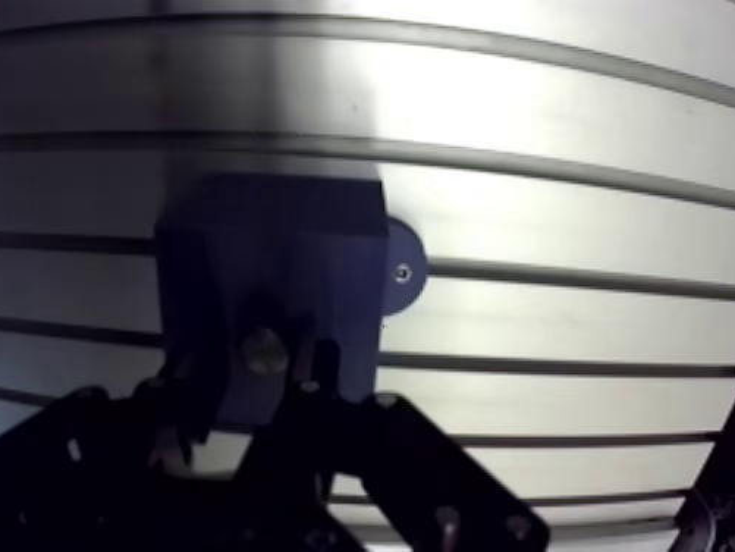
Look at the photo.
Between the spot at (613, 232) and the spot at (233, 435), the one closer to the camera is the spot at (613, 232).
Comparing the spot at (545, 452) and the spot at (148, 309), the more distant object is the spot at (545, 452).
The spot at (157, 149) has a depth from the camera of 22.7 cm.
The estimated depth of the spot at (542, 195) from the camera is 23.6 cm.
In camera coordinates, the spot at (712, 87) has a depth of 21.9 cm.
